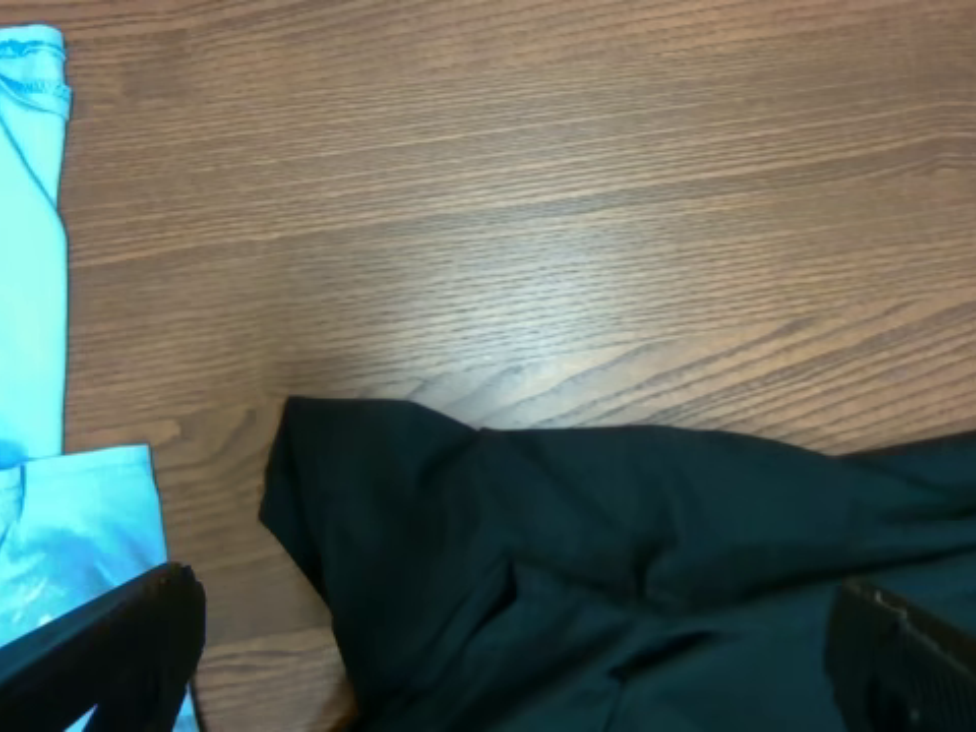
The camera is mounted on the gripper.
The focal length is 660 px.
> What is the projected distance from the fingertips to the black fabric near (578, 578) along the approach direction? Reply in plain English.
Moving straight along its axis, the tool tip reaches the level of the black fabric near (578, 578) after 20.9 centimeters.
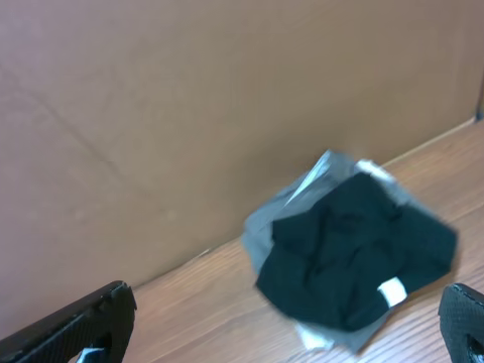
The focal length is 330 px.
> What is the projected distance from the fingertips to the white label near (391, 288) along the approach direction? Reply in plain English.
Moving straight along its axis, the tool tip reaches the level of the white label near (391, 288) after 30.3 centimeters.
